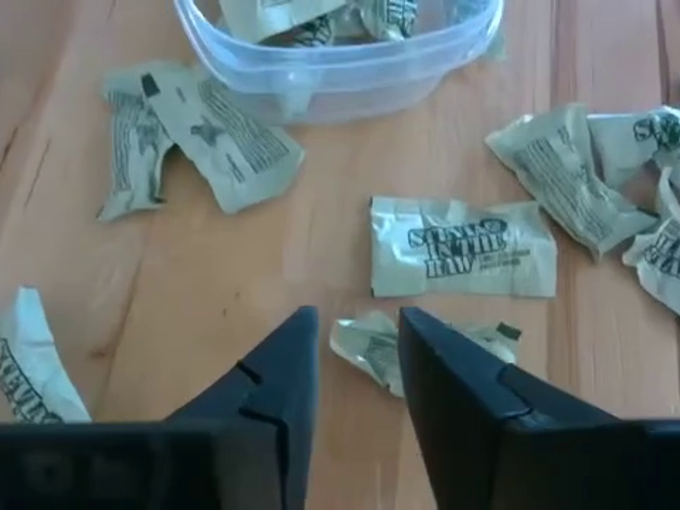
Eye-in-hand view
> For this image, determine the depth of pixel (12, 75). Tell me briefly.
Along the camera's viewing axis, pixel (12, 75) is 15.7 centimeters out.
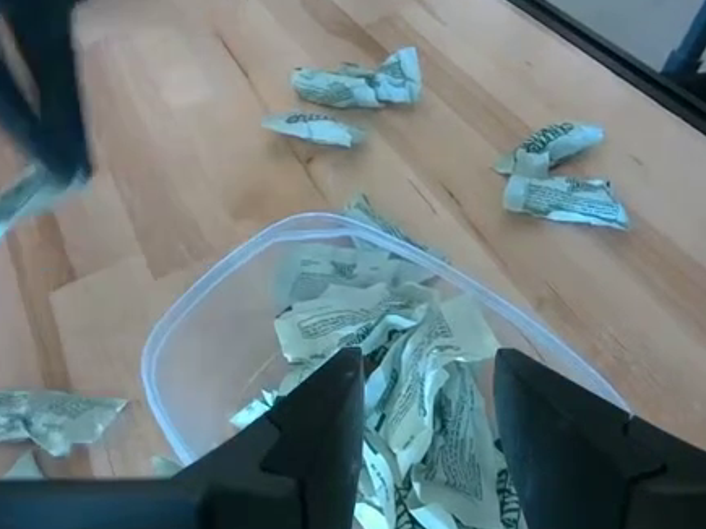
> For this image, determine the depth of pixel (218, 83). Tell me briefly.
Along the camera's viewing axis, pixel (218, 83) is 32.1 centimeters out.
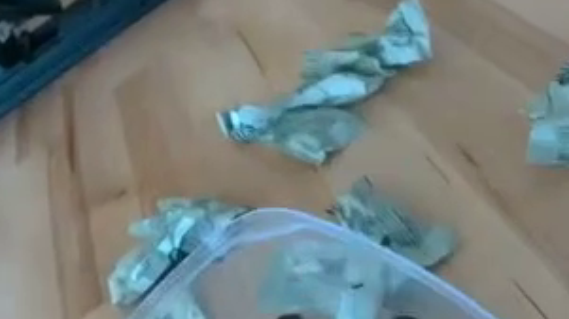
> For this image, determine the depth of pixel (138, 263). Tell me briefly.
Along the camera's viewing axis, pixel (138, 263) is 27.4 centimeters out.
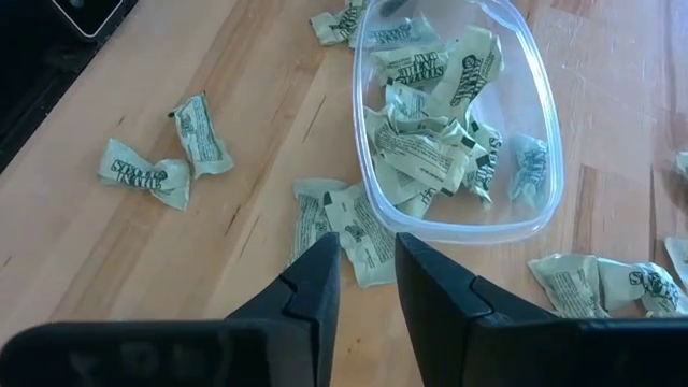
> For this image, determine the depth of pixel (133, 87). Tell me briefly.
Along the camera's viewing axis, pixel (133, 87) is 22.2 centimeters out.
